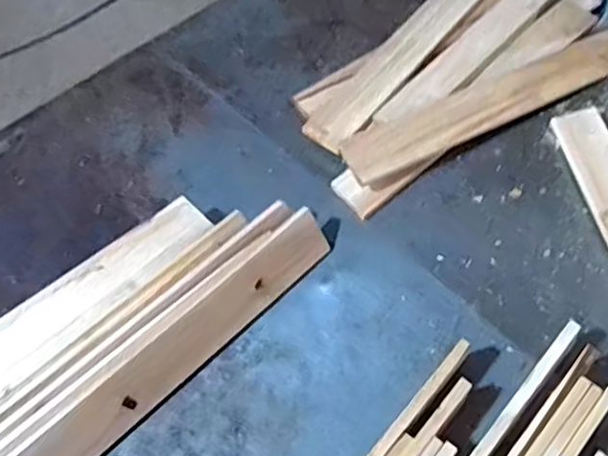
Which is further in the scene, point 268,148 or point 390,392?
point 268,148

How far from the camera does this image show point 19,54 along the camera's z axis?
1991mm

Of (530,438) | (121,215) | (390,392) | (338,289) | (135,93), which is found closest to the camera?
(530,438)

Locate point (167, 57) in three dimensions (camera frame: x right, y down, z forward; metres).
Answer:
(-0.209, -0.266, 1.049)

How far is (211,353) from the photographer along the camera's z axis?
30.44 inches

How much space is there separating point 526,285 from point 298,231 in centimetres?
30.0

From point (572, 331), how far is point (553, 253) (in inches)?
6.38

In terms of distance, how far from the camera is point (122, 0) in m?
2.11

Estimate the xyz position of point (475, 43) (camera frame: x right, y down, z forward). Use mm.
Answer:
(266, -285, 967)

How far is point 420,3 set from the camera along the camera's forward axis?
1.04 m

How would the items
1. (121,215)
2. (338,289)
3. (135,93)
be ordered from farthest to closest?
(135,93)
(121,215)
(338,289)

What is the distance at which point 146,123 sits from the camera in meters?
0.99

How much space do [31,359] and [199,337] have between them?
0.18 metres

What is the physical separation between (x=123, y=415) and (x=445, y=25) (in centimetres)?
73.2

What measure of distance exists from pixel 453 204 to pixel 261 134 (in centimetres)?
30.1

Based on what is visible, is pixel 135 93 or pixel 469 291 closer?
pixel 469 291

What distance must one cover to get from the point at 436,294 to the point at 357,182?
0.19 metres

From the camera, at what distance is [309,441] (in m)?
0.72

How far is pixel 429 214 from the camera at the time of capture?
854 millimetres

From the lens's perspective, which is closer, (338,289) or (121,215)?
(338,289)

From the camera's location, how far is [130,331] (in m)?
0.74

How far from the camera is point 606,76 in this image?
0.94 m

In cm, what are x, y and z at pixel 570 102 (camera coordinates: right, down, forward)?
(40.3, -19.1, 92.3)
